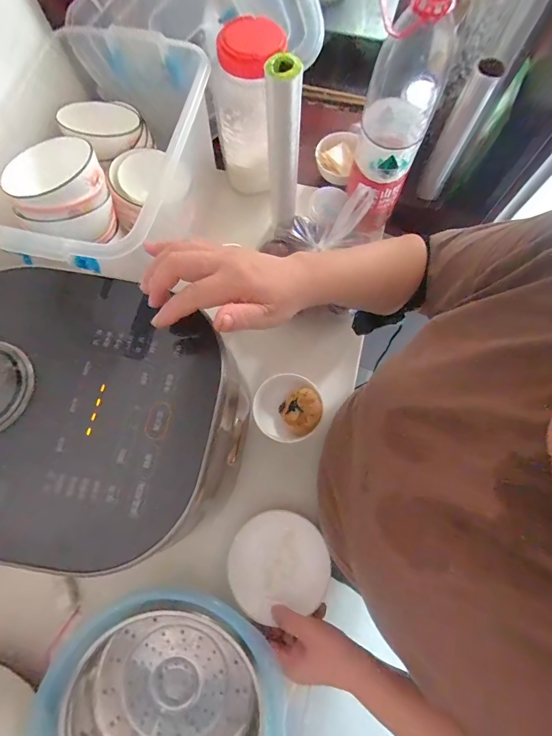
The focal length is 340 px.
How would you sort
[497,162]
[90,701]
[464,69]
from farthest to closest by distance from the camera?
[497,162] > [464,69] > [90,701]

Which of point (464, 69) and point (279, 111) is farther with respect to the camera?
point (464, 69)

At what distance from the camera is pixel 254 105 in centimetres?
50.1

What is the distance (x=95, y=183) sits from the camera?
1.363ft

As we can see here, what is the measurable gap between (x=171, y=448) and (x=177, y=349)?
86mm

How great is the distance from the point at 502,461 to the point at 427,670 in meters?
0.153

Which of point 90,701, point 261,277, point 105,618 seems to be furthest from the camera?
point 90,701

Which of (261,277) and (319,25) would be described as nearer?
(261,277)

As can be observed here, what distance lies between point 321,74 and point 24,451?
0.774 metres

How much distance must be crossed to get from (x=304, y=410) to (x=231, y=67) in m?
0.479

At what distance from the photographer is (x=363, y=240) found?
1.750ft

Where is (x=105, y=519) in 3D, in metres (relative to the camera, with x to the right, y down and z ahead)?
(-0.132, 0.118, 0.266)

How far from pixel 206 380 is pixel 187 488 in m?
0.091

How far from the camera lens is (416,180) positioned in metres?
0.597

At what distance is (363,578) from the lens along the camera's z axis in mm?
274

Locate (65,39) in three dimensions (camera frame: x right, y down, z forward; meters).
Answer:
(-0.308, -0.480, 0.500)

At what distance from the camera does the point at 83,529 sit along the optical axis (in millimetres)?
265

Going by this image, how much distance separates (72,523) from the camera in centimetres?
26.6

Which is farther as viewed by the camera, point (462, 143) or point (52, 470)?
point (462, 143)

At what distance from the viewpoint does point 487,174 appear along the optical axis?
1.950 ft

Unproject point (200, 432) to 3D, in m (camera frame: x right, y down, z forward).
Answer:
(-0.065, 0.055, 0.295)

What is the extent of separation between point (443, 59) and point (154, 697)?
3.024 feet

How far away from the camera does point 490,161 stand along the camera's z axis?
1.865 ft
